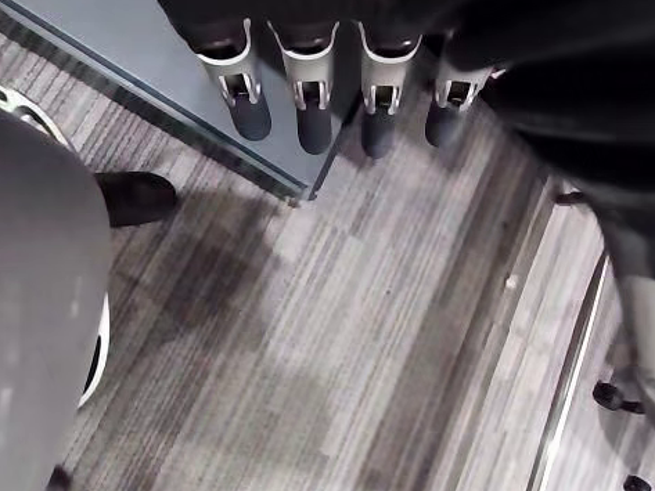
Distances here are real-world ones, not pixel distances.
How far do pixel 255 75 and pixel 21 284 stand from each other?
10.6 centimetres

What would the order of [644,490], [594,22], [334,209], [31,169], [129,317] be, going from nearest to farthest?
[594,22] → [31,169] → [129,317] → [334,209] → [644,490]

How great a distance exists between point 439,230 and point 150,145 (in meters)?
0.496

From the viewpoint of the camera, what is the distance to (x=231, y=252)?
0.619 m

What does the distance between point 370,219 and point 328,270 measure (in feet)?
0.377

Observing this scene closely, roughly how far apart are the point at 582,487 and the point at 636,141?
1189 mm

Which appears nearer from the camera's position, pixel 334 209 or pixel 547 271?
pixel 334 209

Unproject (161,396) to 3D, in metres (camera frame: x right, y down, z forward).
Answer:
(-0.221, 0.202, 0.585)

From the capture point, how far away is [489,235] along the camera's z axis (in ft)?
2.716

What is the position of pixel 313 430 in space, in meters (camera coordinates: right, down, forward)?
(-0.020, 0.295, 0.673)

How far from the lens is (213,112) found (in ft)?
1.525

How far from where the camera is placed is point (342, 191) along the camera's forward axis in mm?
689

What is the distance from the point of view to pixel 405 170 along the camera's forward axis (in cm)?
74.1

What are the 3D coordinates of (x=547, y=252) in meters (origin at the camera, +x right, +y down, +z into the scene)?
(0.495, 0.016, 0.905)

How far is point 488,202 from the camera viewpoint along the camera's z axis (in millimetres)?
828

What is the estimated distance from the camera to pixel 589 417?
94.4 centimetres

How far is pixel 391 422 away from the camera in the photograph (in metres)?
0.735

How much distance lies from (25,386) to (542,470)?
2.607 feet

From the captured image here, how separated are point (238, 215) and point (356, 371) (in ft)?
1.057

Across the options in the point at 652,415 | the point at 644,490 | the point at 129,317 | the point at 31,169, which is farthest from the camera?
the point at 644,490

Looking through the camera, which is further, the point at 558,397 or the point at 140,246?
the point at 558,397

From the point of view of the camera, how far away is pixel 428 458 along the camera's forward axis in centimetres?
76.9

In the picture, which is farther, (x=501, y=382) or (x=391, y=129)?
(x=501, y=382)
